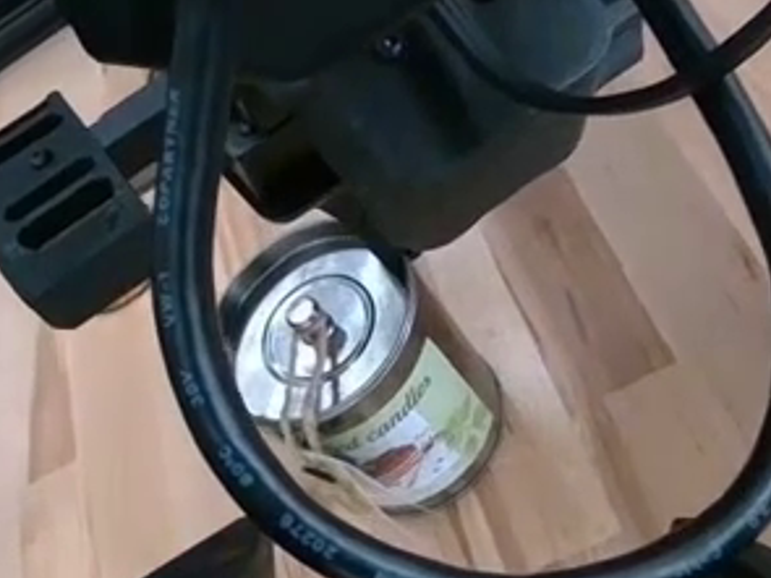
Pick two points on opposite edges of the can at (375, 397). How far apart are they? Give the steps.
Physical size ≈ 11.1 cm
Opposite edges: (264, 254), (452, 495)
Apparent size = √((452 − 264)² + (495 − 254)²) = 306 px
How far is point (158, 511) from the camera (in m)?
0.382
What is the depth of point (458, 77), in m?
0.153
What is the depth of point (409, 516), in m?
0.328
